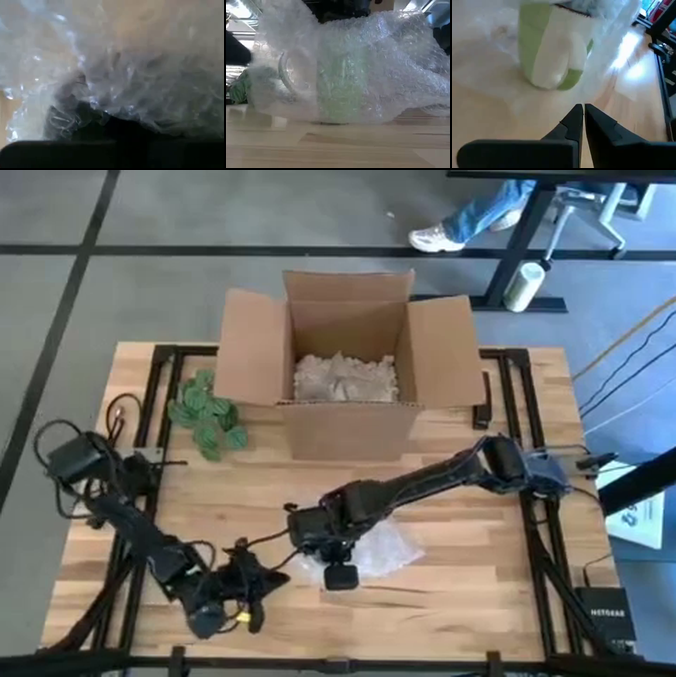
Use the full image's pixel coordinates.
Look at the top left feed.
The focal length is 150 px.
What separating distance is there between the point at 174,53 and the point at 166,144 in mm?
101

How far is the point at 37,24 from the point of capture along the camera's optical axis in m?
0.149

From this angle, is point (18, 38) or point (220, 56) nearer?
point (220, 56)

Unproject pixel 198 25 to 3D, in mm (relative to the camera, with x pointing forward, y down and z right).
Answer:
(124, -47, 70)

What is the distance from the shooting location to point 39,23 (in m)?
0.149

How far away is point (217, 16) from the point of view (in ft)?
0.394

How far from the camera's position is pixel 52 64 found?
15.5 cm

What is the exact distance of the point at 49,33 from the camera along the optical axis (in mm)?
150

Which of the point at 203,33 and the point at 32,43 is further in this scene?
the point at 32,43

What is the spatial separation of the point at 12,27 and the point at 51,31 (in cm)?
4.3

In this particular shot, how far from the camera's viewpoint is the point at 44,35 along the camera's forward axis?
5.94 inches

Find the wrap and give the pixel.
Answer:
(147, 70)

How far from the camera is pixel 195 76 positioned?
0.127 meters

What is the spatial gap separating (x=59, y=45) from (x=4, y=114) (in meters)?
0.116

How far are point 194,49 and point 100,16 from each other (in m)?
0.087

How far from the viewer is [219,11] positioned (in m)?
0.120

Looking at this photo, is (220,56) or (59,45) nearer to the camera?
(220,56)

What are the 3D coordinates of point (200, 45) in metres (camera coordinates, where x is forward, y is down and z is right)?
(0.125, -0.032, 0.073)
